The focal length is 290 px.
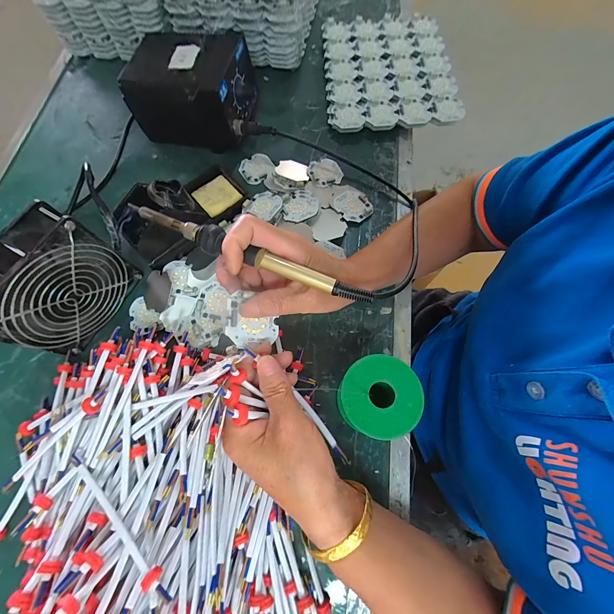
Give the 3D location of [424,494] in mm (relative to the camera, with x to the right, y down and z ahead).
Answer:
(158, 253, 387)

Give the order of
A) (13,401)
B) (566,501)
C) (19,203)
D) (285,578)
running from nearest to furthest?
(566,501) < (285,578) < (13,401) < (19,203)

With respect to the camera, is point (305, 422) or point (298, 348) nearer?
point (305, 422)

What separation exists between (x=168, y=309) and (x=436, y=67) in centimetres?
52.2

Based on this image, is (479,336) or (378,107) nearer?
(479,336)

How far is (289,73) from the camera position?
46.0cm

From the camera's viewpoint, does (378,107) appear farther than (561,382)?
Yes

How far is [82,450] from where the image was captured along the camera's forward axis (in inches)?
9.53

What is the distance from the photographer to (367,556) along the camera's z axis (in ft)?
0.659

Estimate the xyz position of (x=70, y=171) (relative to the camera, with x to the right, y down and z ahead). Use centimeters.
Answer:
(-33.9, -19.4, 41.2)

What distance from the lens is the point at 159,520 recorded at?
22.5 centimetres

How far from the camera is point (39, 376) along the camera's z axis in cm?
31.8

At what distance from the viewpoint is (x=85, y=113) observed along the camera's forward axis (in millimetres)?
451

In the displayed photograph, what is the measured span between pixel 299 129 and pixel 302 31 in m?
0.184

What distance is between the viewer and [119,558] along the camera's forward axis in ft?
0.655

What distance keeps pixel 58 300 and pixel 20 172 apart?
0.952 feet

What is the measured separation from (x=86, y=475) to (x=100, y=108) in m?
0.531

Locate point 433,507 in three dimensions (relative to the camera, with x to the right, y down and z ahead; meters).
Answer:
(0.170, 0.269, 0.385)

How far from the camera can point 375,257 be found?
28.0 centimetres

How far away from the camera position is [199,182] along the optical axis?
0.374 m

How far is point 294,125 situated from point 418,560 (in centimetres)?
52.9

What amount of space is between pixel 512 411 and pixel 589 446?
0.054m

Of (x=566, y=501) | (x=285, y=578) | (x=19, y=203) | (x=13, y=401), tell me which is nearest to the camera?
(x=566, y=501)
